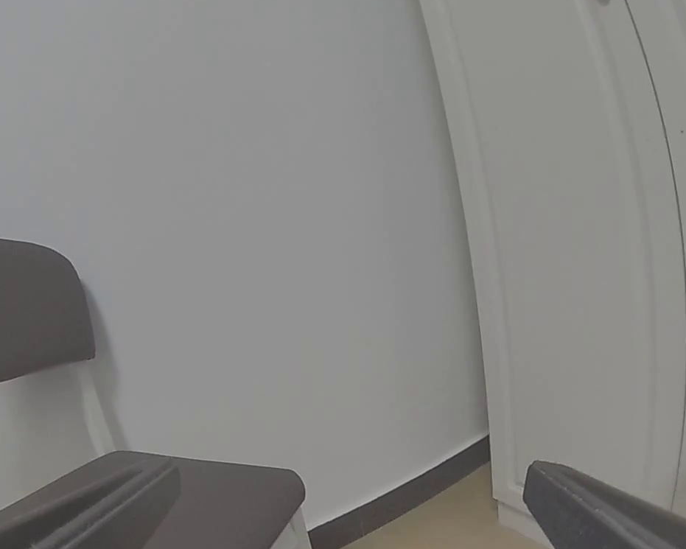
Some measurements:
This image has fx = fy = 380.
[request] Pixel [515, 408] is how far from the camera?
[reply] 69.7 cm
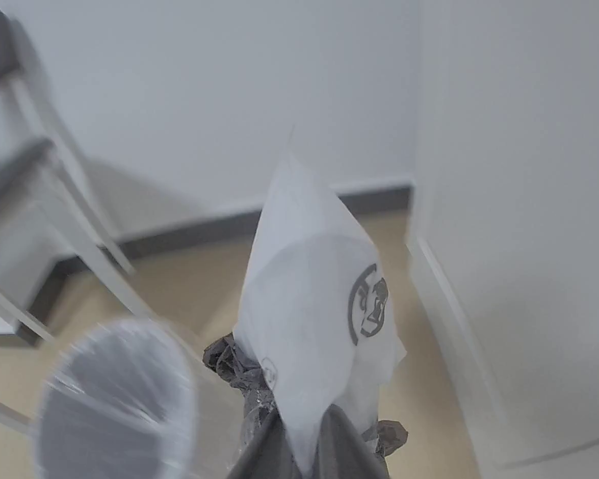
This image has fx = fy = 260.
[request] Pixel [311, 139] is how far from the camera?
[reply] 54.2 cm
